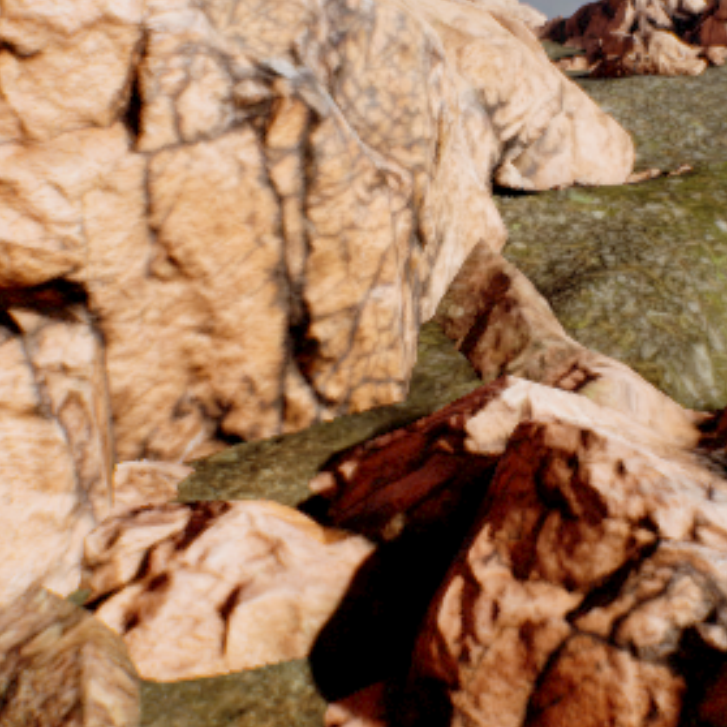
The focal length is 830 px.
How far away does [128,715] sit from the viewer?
19624mm

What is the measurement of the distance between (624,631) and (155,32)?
18.8 m

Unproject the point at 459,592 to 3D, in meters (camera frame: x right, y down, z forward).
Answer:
(2.32, 5.01, 19.59)

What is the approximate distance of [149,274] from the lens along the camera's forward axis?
24229mm

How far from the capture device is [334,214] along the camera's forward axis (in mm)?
26756

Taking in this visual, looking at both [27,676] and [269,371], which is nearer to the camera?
[27,676]

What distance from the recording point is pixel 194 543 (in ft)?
76.8

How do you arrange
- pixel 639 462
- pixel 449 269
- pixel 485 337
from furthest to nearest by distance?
pixel 449 269 > pixel 485 337 > pixel 639 462

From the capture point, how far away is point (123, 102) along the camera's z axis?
901 inches

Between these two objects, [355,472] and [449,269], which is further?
[449,269]

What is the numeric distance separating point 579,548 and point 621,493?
158 centimetres

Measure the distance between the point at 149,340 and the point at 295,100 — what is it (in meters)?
7.93

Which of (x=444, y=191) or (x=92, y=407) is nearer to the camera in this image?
(x=92, y=407)

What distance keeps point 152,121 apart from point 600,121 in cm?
3524

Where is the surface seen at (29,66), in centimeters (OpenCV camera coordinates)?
(-801, -747, 2180)

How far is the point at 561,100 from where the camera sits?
4696 centimetres

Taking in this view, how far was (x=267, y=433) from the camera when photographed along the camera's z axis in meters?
29.6

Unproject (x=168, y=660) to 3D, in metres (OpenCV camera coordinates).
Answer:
(-4.03, 6.37, 21.05)

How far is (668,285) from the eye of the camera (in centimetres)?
3757

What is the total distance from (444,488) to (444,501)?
1.51ft

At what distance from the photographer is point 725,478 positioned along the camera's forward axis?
85.0 ft

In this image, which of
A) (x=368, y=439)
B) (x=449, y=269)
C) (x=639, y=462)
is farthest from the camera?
(x=449, y=269)

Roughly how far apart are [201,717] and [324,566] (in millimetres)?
4504
